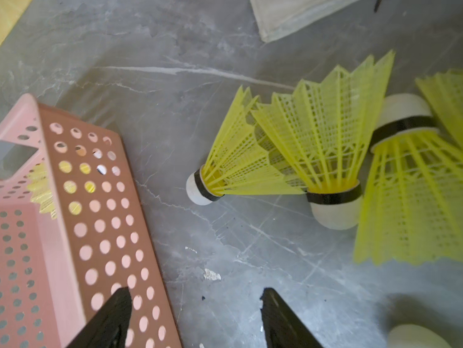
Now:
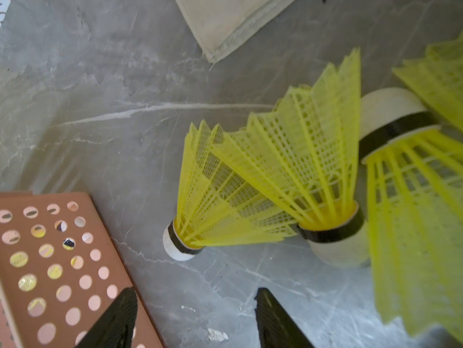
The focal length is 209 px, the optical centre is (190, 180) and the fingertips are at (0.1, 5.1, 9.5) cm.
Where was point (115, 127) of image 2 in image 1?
[158, 81]
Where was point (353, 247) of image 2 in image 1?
[347, 213]
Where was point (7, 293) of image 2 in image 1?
[57, 188]
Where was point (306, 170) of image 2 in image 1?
[329, 137]
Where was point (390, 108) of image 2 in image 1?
[405, 108]
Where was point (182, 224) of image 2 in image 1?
[210, 169]
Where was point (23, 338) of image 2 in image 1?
[67, 228]
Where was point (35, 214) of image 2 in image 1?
[79, 136]
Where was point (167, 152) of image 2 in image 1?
[203, 113]
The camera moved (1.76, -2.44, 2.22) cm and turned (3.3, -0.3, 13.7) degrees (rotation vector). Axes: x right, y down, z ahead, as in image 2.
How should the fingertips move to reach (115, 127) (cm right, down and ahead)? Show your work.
Same point in image 1: (158, 81)
Lens distortion: small, but non-square pixels can throw off triangulation
Depth by eye ≈ 18.2 cm
Right of the camera ≈ -6.6 cm
Down from the camera ≈ -4.3 cm
Offset = (right, down, depth) - fingertips = (-6.6, -4.3, 18.2) - (0.1, 5.1, 9.5) = (-6.7, -9.4, 8.7) cm
Between the fingers? no
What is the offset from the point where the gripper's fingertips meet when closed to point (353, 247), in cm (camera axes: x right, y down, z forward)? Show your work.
Same point in image 1: (347, 213)
Lens distortion: small
Corrected for the turn = (347, 213) rotated by (-3.3, 0.3, -13.7) degrees = (354, 187)
Disparity in y = 187 - 247 = -60 px
Pixels from centre = 187 - 180 = 7 px
Depth = (focal length * move down - pixels from centre * move ahead) / disparity = (209 * (-2.44) - 7 * 2.22) / (-60) = (-509.96 - 15.54) / (-60) = -525.5 / (-60) = 8.8 cm
Right of the camera ≈ 6.8 cm
Down from the camera ≈ 2.6 cm
Offset = (right, down, depth) - fingertips = (6.8, 2.6, 8.8) - (0.1, 5.1, 9.5) = (6.7, -2.5, -0.7) cm
Between the fingers? no
